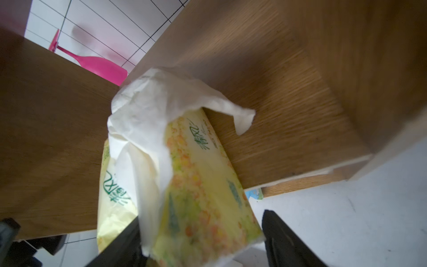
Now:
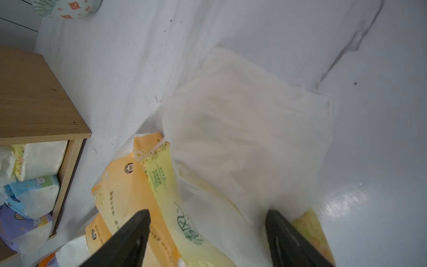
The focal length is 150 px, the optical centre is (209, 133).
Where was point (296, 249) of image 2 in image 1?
on the gripper
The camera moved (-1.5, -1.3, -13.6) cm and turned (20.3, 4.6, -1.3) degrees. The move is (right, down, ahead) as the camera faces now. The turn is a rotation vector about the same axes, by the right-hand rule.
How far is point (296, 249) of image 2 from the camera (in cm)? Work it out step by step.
Same point in image 1: it moves with the camera, so can't triangulate
Depth ≈ 6.7 cm
